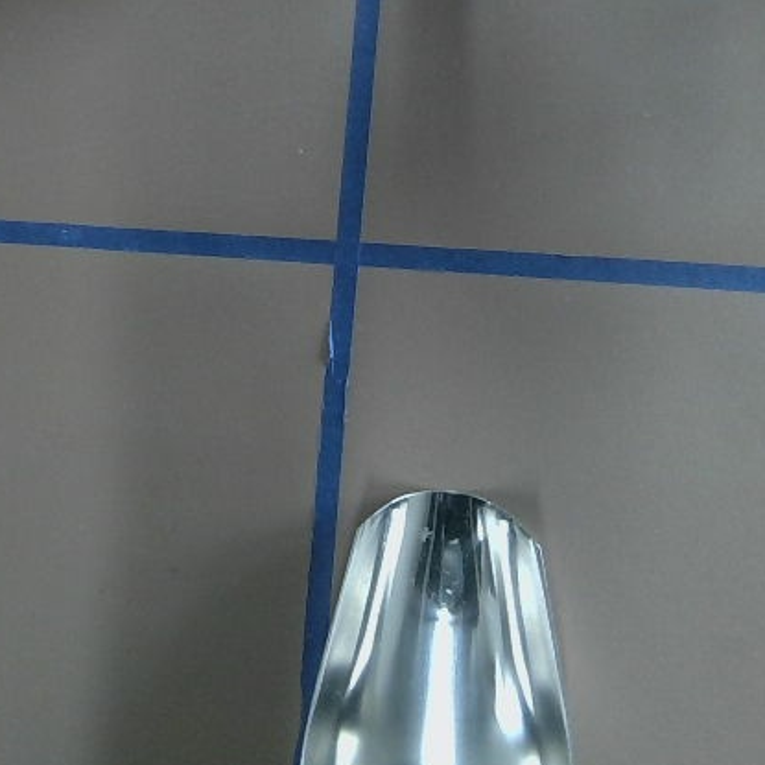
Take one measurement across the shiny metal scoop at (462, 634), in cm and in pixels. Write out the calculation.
Actual size ≈ 8.6 cm
Endpoints: (329, 634), (555, 634)
Size in pixels = 555 - 329 = 226 px
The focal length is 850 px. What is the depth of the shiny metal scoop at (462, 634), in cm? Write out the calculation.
Depth = focal length × actual size / size in pixels = 850 × 8.6 / 226 = 32.3 cm
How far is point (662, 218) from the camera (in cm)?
33.6
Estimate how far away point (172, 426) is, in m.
0.359
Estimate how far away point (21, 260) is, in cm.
36.9
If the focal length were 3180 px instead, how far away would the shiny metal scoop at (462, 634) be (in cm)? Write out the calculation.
Depth = focal length × actual size / size in pixels = 3180 × 8.6 / 226 = 121.0 cm
